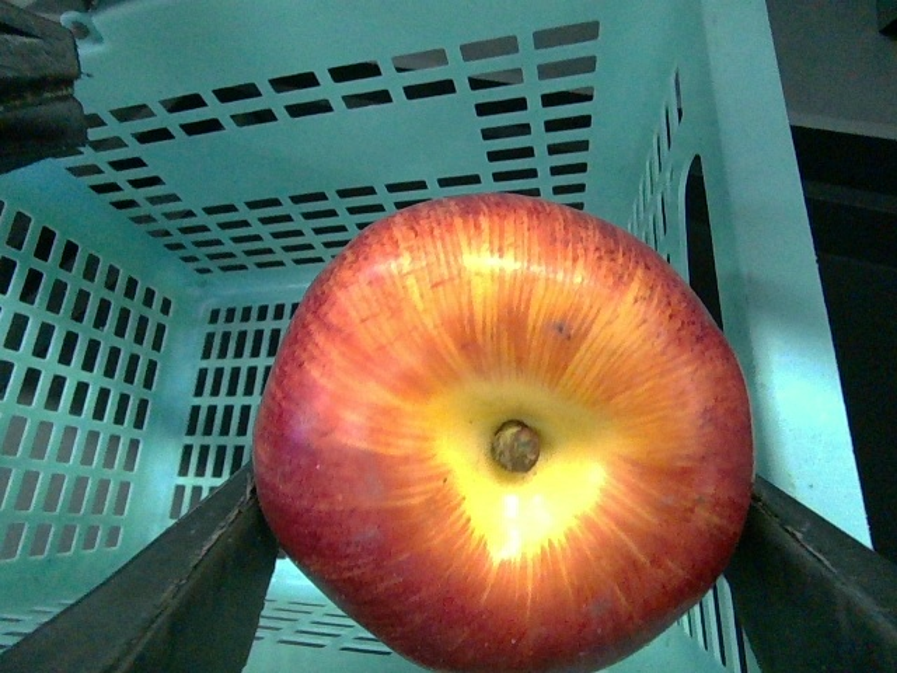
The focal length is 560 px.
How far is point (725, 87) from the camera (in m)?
0.153
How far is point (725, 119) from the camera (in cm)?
15.0
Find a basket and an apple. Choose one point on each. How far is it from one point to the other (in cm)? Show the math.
Basket: at (786, 352), depth ≈ 12.1 cm
Apple: at (513, 435), depth ≈ 7.4 cm
Difference in the image plane ≈ 6.6 cm
Depth difference = 12.1 - 7.4 = 4.7 cm
Total distance = √(difference in the image plane² + depth difference²) = √(6.6² + 4.7²) = 8.1 cm
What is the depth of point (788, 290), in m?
0.127
